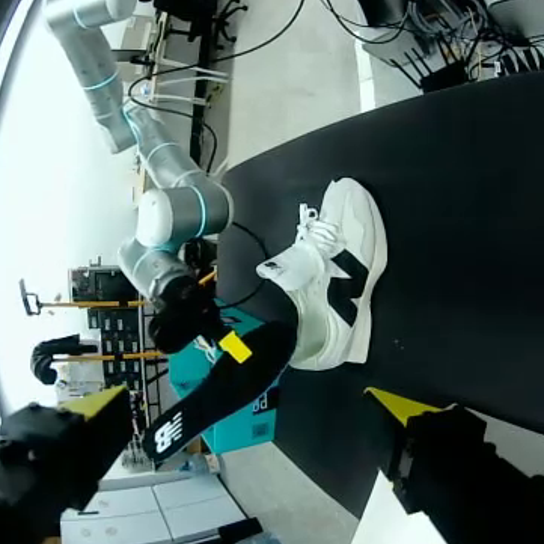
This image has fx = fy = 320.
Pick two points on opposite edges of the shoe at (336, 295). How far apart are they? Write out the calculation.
Actual size ≈ 25.2 cm
Edge pixels: (305, 205), (360, 362)
Apparent size = sqrt((360 - 305)^2 + (362 - 205)^2) = 166 px
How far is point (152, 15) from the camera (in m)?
2.71
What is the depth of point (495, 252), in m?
0.27
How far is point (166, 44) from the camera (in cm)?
287.0
